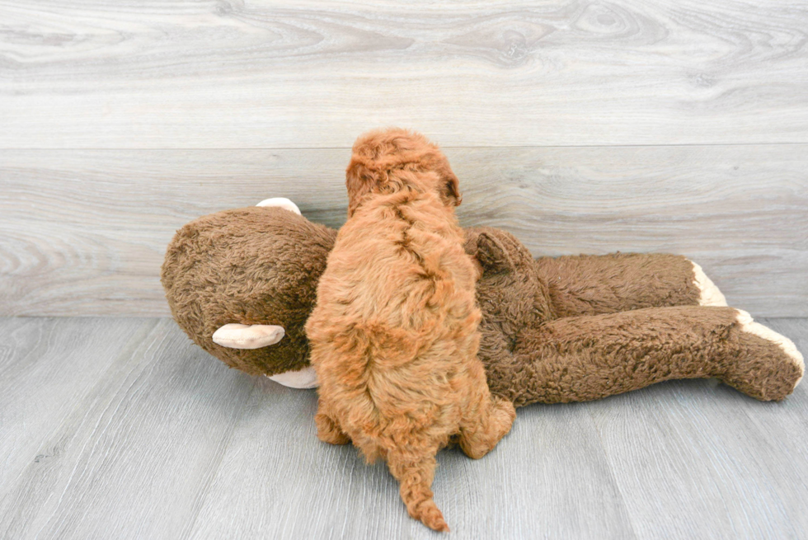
(1) Identify whichever of the mini goldendoodle puppy @ (401, 321) and the brown plush teddy bear @ (518, 302) lies farther from the camera. Use a full sentence.
Solution: Between the mini goldendoodle puppy @ (401, 321) and the brown plush teddy bear @ (518, 302), the object deeper in the scene is the brown plush teddy bear.
(2) How much length does the brown plush teddy bear @ (518, 302) have? Use a full sentence.
Solution: Physically, the brown plush teddy bear @ (518, 302) is about 67.5 centimetres in length.
(3) Tell me how wide the mini goldendoodle puppy @ (401, 321) is. Tell me briefly.
Solution: The mini goldendoodle puppy @ (401, 321) has a width of 15.1 centimetres.
